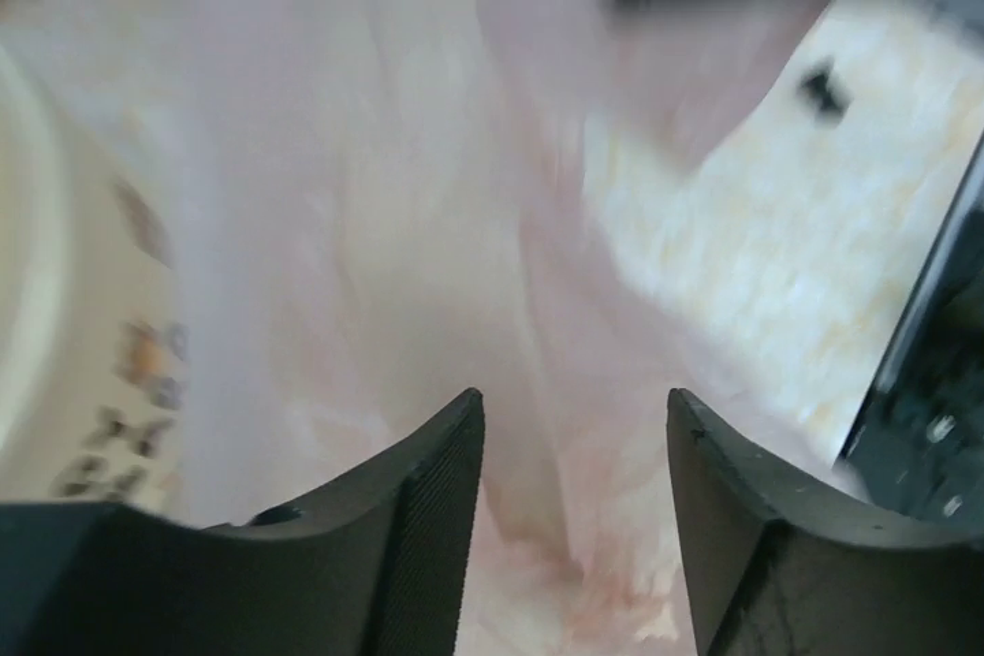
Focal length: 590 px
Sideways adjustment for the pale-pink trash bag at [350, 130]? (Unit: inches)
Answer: About 6.5in to the left.
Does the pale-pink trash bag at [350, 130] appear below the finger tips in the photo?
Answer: No.
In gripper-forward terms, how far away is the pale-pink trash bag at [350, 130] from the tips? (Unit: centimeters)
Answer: 30.3cm or so.
